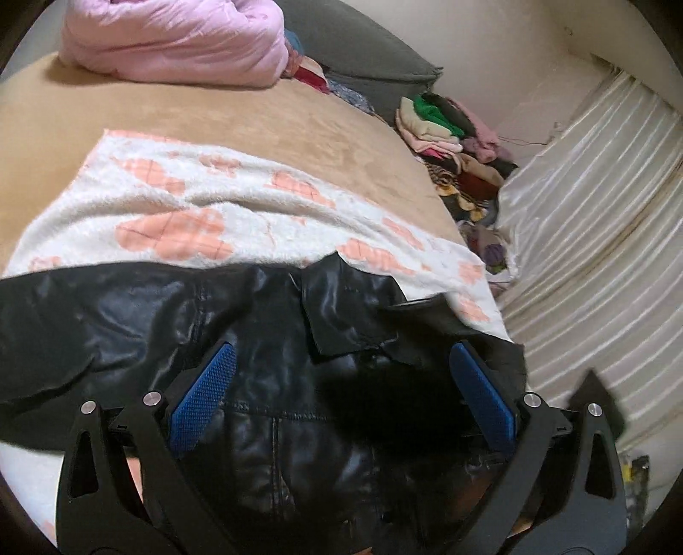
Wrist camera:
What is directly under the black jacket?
a white cloth with orange-pink patches
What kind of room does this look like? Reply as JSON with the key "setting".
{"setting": "bedroom"}
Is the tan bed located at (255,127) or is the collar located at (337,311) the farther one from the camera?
Farther: the tan bed
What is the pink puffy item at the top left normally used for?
keeping warm in bed
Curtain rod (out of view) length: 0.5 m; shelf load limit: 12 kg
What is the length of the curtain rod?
0.5 m
